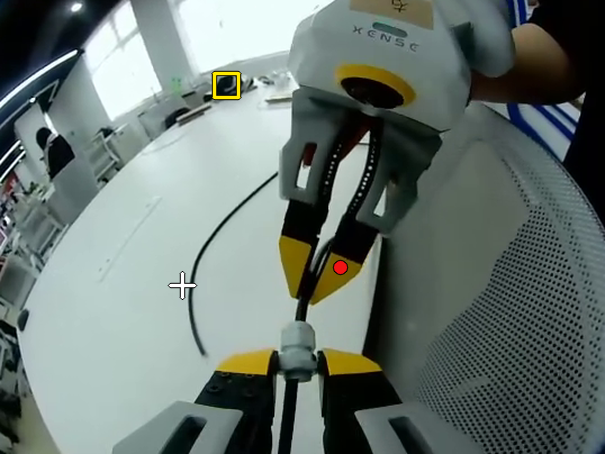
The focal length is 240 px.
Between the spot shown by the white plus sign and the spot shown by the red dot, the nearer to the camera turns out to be the spot shown by the red dot.
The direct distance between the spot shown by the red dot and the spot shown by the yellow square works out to 152 cm.
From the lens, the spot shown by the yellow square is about 124 cm away.
